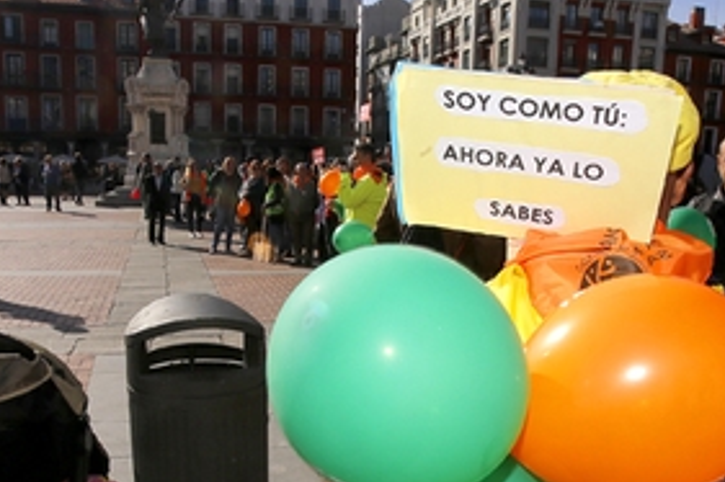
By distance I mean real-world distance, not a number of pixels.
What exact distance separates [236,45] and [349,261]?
60.8 meters

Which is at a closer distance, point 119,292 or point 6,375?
point 6,375

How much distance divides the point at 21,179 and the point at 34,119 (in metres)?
25.5

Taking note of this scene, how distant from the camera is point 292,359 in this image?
4.05 ft

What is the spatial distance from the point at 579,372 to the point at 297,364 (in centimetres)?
43

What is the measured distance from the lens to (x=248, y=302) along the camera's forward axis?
10.5m

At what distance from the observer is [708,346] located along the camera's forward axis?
1.21 meters

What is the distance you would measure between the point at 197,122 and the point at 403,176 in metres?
59.2

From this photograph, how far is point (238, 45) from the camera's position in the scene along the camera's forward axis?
60.0 meters

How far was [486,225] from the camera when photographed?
1692 millimetres

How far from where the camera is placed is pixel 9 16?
55.7 meters

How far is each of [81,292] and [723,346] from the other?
10908 millimetres

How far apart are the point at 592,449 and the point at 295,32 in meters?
61.6

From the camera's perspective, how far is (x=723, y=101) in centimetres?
6185

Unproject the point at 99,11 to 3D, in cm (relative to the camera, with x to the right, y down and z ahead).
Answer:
(-1736, -1479, 5658)

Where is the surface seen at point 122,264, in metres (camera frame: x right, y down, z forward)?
(-4.16, 0.46, 14.17)

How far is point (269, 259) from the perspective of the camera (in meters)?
15.0

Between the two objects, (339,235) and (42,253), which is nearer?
(339,235)

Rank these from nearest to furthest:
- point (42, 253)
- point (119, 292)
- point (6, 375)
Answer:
point (6, 375), point (119, 292), point (42, 253)

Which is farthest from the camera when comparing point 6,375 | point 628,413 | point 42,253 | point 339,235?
point 42,253

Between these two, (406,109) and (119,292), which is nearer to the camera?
(406,109)

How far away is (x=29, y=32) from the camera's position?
56222 mm

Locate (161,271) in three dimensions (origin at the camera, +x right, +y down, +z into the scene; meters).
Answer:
(-3.25, 0.55, 13.20)
